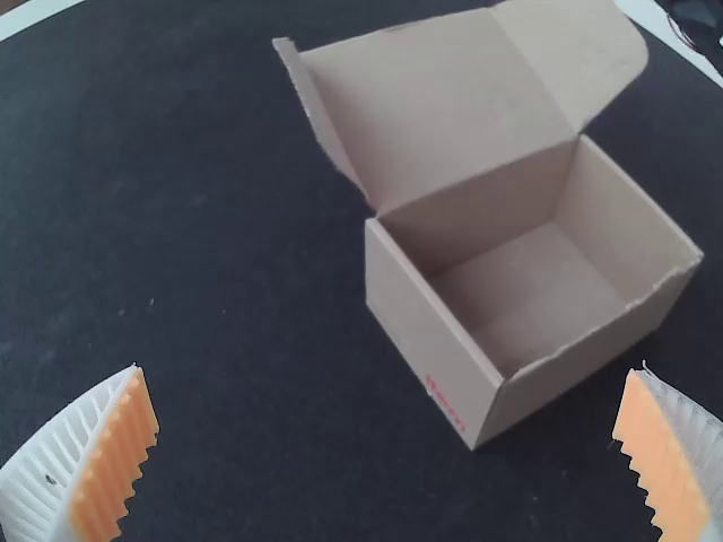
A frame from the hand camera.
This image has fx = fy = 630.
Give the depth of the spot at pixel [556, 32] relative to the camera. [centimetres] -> about 39 centimetres
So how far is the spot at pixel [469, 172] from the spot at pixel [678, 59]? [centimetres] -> about 48 centimetres
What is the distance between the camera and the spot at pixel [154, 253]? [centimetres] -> about 45 centimetres
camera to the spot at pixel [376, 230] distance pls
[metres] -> about 0.35 metres
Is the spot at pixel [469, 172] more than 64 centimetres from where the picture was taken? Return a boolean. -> false
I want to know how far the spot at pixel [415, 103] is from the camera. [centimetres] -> about 38 centimetres
